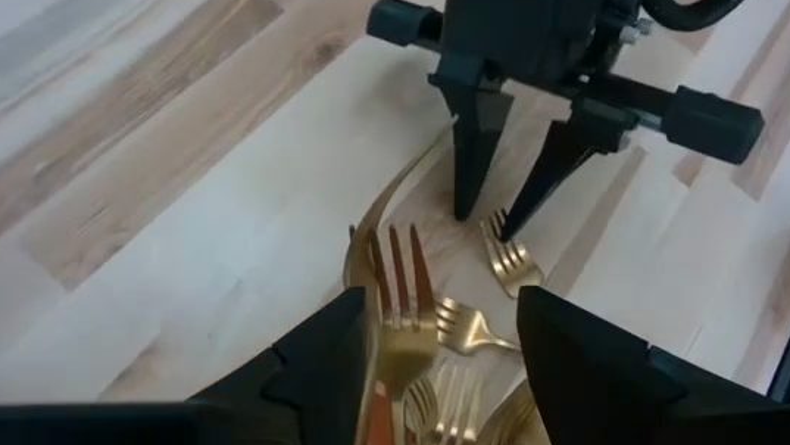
Is the gold fork located at 465,333 less than 20 cm away from the gripper tips or not? True or false?
Answer:
true
